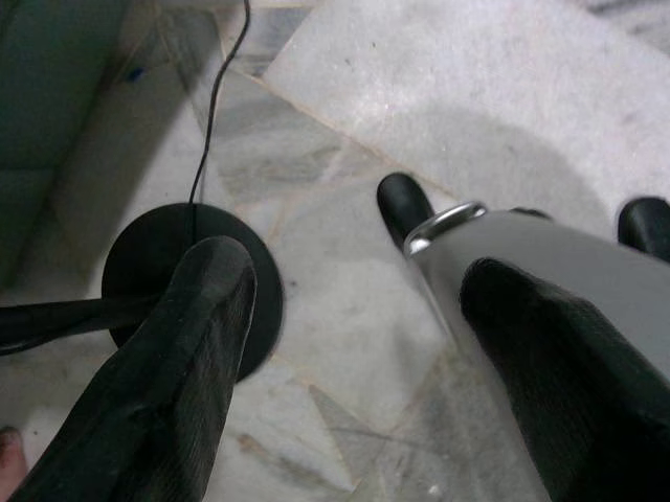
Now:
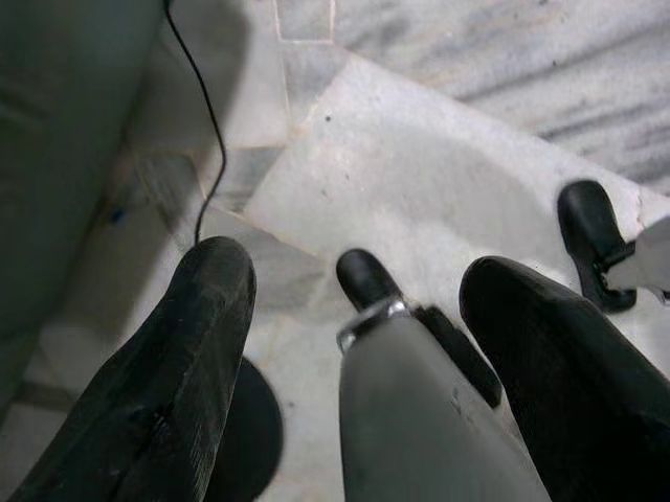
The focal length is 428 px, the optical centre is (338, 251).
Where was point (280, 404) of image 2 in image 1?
[282, 282]
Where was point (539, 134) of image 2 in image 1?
[588, 7]
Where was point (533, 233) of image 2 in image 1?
[568, 119]
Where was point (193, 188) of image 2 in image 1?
[213, 48]
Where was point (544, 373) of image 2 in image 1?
on the gripper
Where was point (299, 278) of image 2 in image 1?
[314, 151]
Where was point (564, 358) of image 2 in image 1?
on the gripper
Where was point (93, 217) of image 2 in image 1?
[111, 73]
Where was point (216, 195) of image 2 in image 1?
[236, 57]
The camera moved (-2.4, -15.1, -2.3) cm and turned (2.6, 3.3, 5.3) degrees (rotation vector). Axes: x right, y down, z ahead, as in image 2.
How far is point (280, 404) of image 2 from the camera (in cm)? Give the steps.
In image 1: (282, 282)
Lens distortion: small
Without the rotation = (282, 282) rotated by (-2.6, -3.3, -5.3) degrees = (260, 308)
Parallax in y = 308 - 404 = -96 px
Pixels from centre = 308 - 251 = 57 px
Depth = (focal length * move down - pixels from centre * move ahead) / parallax = (428 * (-15.1) - 57 * (-2.3)) / (-96) = (-6462.8 - (-131.1)) / (-96) = -6331.7 / (-96) = 66.0 cm
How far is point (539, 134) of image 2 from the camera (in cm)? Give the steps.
In image 1: (588, 7)
Lens distortion: small
Without the rotation = (588, 7) rotated by (-2.6, -3.3, -5.3) degrees = (529, 19)
Parallax in y = 19 - 134 = -115 px
Pixels from centre = 19 - 251 = -232 px
Depth = (focal length * move down - pixels from centre * move ahead) / parallax = (428 * (-15.1) - (-232) * (-2.3)) / (-115) = (-6462.8 - 533.6) / (-115) = -6996.4 / (-115) = 60.8 cm
